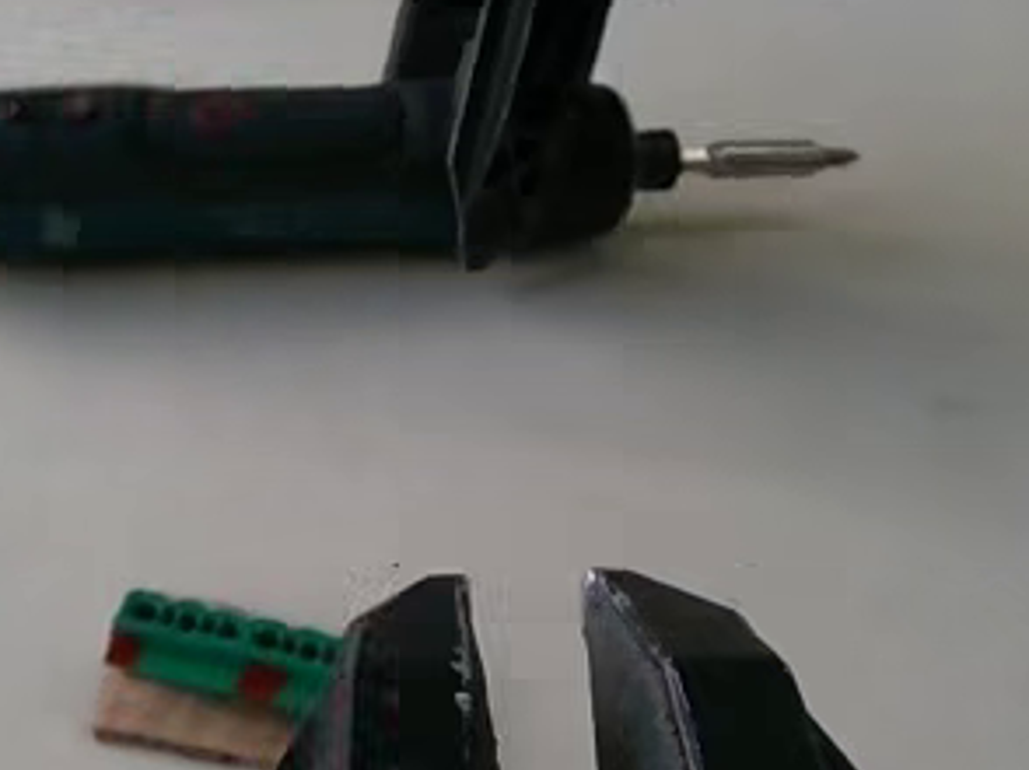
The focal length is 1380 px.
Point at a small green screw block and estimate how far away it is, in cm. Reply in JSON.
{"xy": [176, 642], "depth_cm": 22.3}
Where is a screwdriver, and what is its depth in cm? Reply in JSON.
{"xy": [61, 176], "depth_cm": 30.0}
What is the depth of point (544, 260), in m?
0.332
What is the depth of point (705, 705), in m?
0.075
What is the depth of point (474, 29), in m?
0.313
